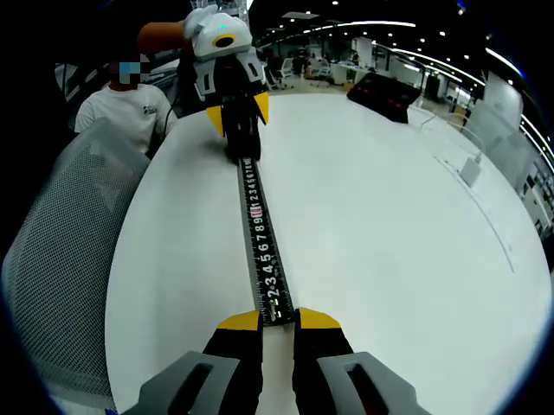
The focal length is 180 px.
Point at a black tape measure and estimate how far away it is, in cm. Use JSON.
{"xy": [270, 287], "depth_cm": 12.9}
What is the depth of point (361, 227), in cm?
16.5
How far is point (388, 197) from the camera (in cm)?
18.6
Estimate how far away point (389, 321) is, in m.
0.11
